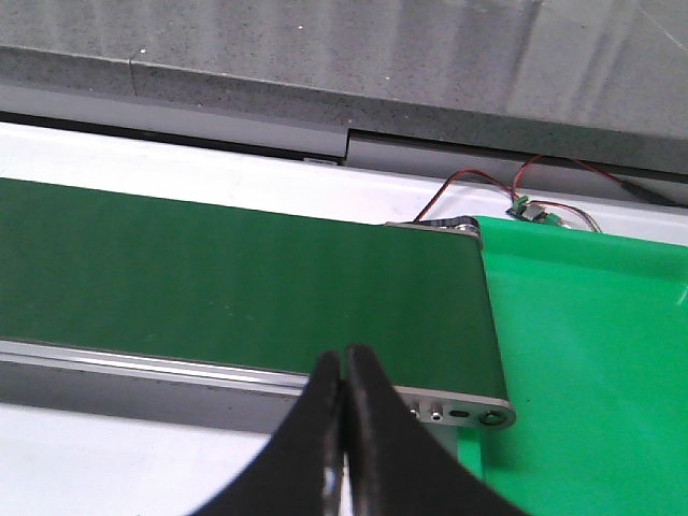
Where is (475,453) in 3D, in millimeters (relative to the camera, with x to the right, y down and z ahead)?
(77, 124, 319)

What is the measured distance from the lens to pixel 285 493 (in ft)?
0.211

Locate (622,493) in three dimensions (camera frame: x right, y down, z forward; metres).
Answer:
(0.173, 0.156, 0.335)

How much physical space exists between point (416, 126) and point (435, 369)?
289 millimetres

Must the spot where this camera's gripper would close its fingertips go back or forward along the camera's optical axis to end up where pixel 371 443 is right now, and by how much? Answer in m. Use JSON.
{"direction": "back", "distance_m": 0.040}

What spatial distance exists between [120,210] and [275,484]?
367 mm

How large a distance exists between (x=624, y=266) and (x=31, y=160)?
0.583 m

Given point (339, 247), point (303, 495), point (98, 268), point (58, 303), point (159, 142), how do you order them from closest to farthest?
point (303, 495)
point (58, 303)
point (98, 268)
point (339, 247)
point (159, 142)

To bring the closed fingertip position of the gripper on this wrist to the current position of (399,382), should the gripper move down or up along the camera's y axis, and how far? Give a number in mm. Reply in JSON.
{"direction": "down", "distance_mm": 48}

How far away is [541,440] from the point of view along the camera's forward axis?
0.358 metres

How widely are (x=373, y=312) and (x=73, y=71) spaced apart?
39.9 centimetres

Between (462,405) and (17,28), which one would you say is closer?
(462,405)

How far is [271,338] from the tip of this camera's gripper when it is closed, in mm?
215

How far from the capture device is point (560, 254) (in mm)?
487

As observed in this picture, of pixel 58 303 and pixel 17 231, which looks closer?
pixel 58 303

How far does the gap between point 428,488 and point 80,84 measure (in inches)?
22.68

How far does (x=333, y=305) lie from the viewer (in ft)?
1.145

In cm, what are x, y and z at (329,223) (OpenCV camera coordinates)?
(-1.4, -1.9, 40.9)

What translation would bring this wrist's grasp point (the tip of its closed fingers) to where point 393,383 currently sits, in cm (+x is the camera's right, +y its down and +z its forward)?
(2.6, 4.8, 19.2)

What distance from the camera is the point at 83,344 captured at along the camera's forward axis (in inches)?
12.10

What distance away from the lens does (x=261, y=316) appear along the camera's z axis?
33.7cm

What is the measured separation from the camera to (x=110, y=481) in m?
0.318

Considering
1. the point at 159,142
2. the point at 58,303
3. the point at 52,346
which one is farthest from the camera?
the point at 159,142

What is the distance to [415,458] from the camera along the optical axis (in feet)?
0.238

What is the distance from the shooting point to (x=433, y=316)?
34.9 centimetres

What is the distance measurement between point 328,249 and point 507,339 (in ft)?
0.537

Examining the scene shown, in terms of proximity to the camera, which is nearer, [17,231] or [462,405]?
[462,405]
